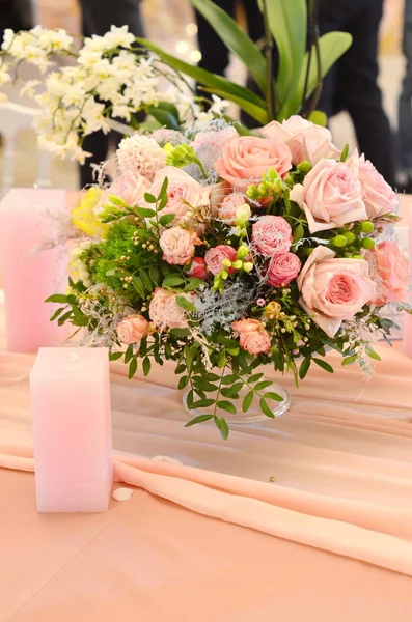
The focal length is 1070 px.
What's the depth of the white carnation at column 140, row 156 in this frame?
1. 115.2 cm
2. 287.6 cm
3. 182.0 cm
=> 1
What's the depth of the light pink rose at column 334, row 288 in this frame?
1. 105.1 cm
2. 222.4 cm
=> 1
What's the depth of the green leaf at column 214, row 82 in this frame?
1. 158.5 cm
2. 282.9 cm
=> 1
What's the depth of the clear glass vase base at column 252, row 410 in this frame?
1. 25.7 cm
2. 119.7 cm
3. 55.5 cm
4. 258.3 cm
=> 2
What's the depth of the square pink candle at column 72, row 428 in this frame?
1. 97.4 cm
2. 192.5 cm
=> 1
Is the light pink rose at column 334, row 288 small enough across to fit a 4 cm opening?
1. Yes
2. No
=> 2
